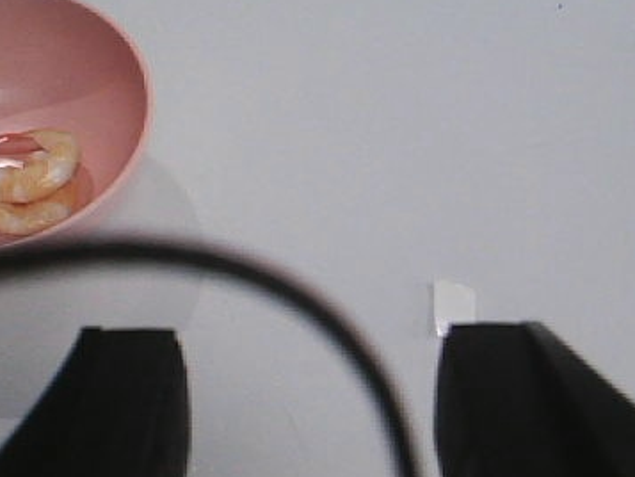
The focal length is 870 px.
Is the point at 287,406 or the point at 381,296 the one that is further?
the point at 381,296

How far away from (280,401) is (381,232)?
0.09m

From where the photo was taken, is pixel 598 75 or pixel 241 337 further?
pixel 598 75

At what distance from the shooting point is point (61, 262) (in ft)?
1.27

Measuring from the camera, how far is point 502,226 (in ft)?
1.38

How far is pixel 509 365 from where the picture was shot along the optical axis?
104 millimetres

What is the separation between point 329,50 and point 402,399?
0.618ft

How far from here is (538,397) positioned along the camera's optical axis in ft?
0.32

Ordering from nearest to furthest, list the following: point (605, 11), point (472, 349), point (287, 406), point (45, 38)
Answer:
point (472, 349) < point (287, 406) < point (45, 38) < point (605, 11)

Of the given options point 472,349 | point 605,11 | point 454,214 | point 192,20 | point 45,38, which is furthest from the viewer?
point 605,11

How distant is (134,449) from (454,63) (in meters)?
0.40

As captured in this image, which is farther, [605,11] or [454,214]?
[605,11]

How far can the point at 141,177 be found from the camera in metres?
0.41

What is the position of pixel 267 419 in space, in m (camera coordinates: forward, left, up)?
(0.366, 0.020, -0.073)

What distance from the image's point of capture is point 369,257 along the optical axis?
1.330 ft

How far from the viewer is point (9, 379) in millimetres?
362

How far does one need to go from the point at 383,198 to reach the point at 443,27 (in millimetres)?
118

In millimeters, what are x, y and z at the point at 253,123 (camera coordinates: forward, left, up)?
(432, 32, 57)

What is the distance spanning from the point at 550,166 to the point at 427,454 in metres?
0.16

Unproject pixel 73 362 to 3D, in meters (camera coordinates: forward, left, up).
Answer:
(0.102, 0.028, -0.014)

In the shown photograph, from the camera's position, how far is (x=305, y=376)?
0.38 meters

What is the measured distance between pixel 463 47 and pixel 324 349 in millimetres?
191

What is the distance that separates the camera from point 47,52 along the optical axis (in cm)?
40.0
